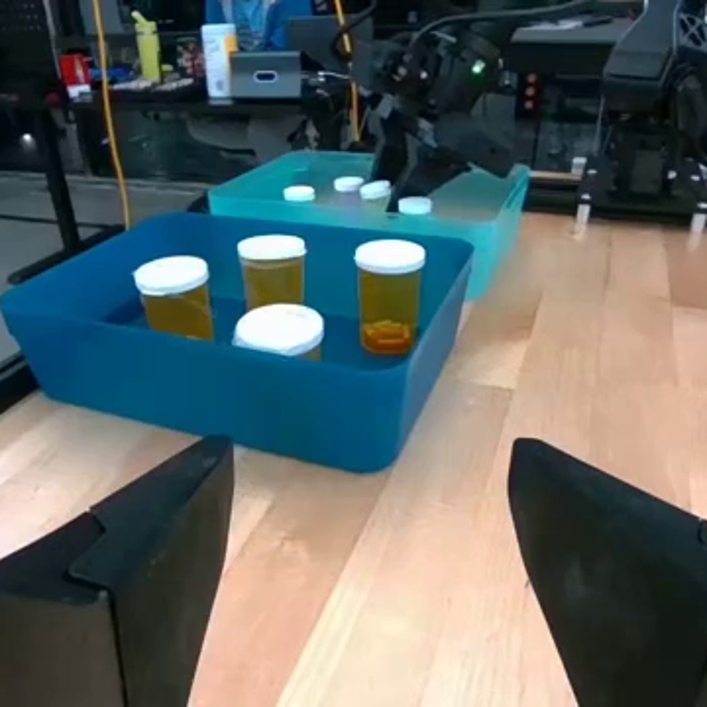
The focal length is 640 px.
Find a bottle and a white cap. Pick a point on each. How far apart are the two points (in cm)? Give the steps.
Bottle: pixel (148, 38), depth ≈ 197.5 cm
White cap: pixel (279, 326), depth ≈ 32.6 cm
Difference in the image plane ≈ 111.5 cm
Depth difference = 197.5 - 32.6 = 164.9 cm
Total distance = sqrt(difference in the image plane^2 + depth difference^2) = sqrt(111.5^2 + 164.9^2) = 199.1 cm
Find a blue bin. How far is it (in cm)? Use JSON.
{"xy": [326, 411], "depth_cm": 31.0}
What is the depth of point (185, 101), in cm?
188.6
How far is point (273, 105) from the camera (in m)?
1.824
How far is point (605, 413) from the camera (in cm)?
36.8
